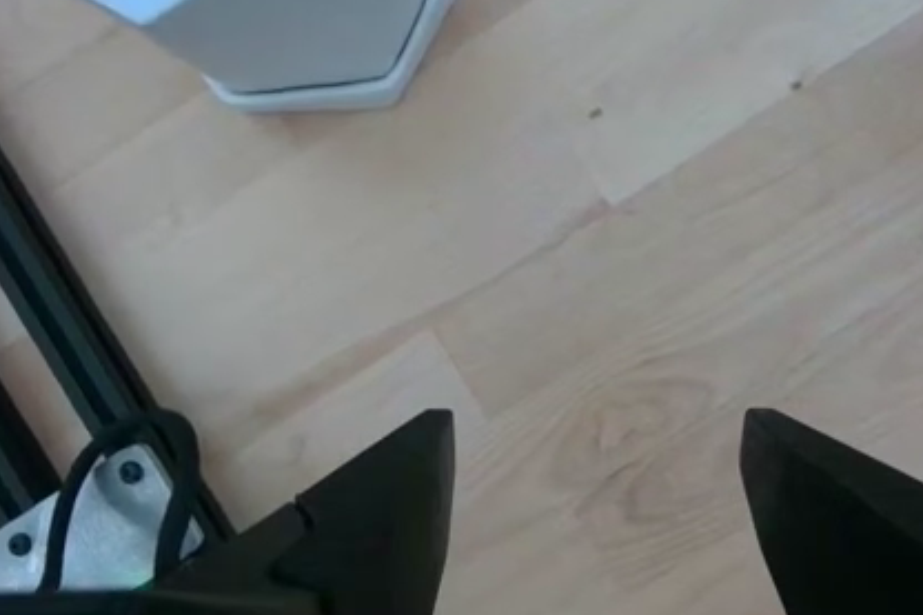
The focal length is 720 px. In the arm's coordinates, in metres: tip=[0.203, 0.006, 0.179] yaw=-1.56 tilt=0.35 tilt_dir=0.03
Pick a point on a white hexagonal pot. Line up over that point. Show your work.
White hexagonal pot: at (302, 16)
Spot straight below the gripper: (569, 368)
Offset right in the image ≈ -0.082 m
Offset up in the image ≈ 0.112 m
Image right, in the arm's axes = (cos(yaw), sin(yaw)) = (cos(-1.56), sin(-1.56)) = (0.011, -1.000)
Image up, in the arm's axes = (-sin(yaw), cos(yaw)) = (1.000, 0.011)
Move = offset right * image right + offset up * image up = -0.082 * (0.011, -1.000) + 0.112 * (1.000, 0.011) = (0.111, 0.083) m
Target = tip + move = (0.203, 0.006) + (0.111, 0.083) = (0.314, 0.089) m
Distance to move = sqrt(0.111^2 + 0.083^2) = 0.139 m
Lined up before moving (within 0.02 m)? 0.139 >= 0.02, so no
